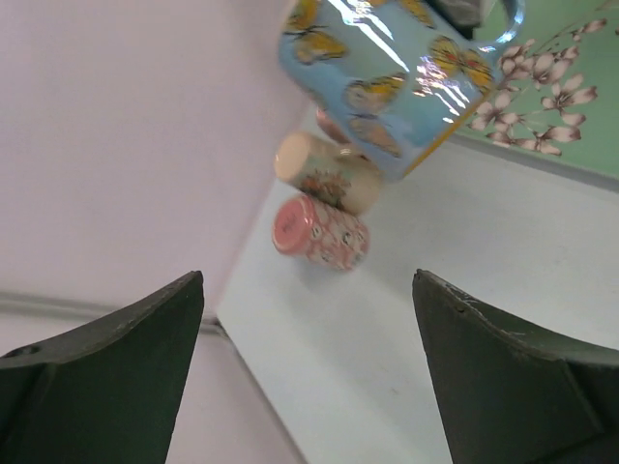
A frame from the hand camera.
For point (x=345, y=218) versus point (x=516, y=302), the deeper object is point (x=345, y=218).
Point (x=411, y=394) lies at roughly 441mm from the camera.
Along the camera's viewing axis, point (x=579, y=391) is 57mm out.
